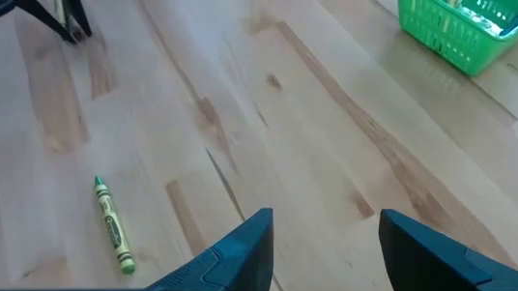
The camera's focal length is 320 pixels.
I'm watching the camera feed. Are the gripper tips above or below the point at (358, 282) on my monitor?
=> above
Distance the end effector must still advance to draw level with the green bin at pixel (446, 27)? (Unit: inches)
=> 7.4 inches
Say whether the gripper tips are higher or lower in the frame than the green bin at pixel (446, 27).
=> lower
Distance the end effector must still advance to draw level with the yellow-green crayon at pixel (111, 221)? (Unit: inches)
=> 4.6 inches
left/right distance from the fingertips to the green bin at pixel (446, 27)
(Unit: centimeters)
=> right 10.6 centimeters
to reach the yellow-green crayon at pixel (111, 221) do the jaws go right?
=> no
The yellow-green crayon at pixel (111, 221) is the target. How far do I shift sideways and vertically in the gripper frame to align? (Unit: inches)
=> left 6.3 inches and down 2.6 inches
